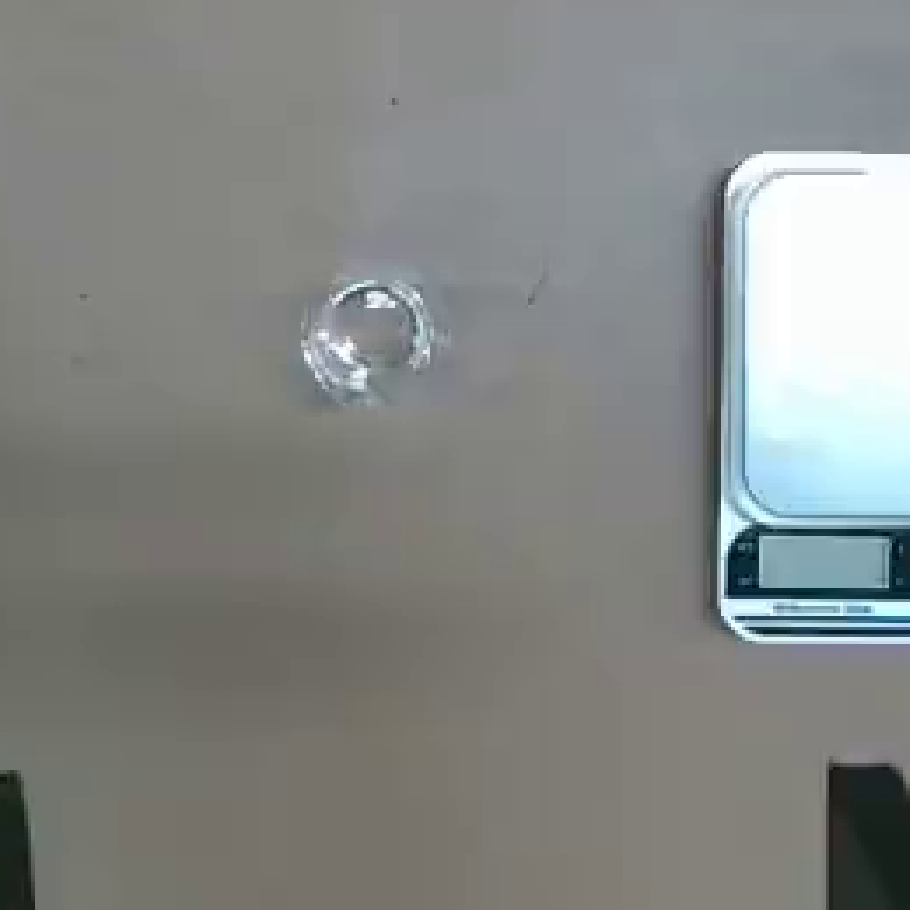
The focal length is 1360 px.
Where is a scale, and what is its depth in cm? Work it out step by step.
Position in the image: (904, 302)
Edges: (898, 640), (903, 160)
Size in pixels = sqrt((903 - 898)^2 + (640 - 160)^2) = 480 px
True size: about 19.7 cm
Depth = focal length * true size / size in pixels = 1360 * 19.7 / 480 = 55.8 cm
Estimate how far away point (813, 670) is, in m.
0.579
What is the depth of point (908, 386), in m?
0.547
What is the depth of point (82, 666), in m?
0.575
